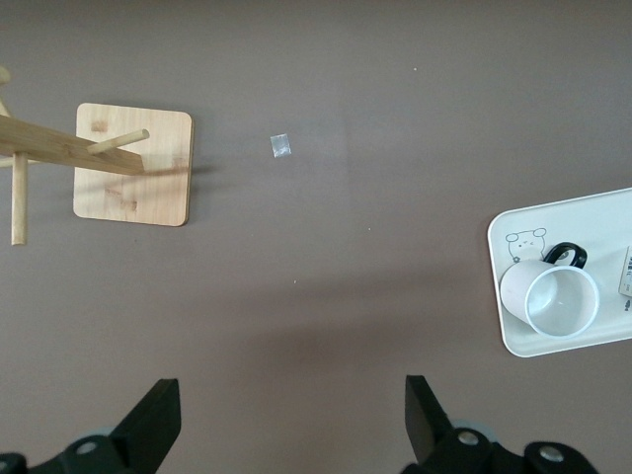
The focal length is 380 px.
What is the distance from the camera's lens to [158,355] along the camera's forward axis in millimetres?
567

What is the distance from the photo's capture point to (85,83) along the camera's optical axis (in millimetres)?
532

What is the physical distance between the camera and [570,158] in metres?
0.541

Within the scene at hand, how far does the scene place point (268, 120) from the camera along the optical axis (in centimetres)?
53.7

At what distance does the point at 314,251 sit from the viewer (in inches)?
21.77

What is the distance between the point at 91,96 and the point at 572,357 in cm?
79.6

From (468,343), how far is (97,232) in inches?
22.35

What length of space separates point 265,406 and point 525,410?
394 mm

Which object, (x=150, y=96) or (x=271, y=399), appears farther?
(x=271, y=399)

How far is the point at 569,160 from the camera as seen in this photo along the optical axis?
0.541 meters

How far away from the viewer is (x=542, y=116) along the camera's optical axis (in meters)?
0.536

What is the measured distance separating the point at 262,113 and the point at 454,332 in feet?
1.384

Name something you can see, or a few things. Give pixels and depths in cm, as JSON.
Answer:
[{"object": "small scrap", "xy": [280, 145], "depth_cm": 54.0}]

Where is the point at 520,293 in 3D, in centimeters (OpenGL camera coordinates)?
(26.2, -6.8, -49.3)

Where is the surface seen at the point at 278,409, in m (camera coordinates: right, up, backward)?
(-0.060, -0.253, -0.574)

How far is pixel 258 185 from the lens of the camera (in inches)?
21.45
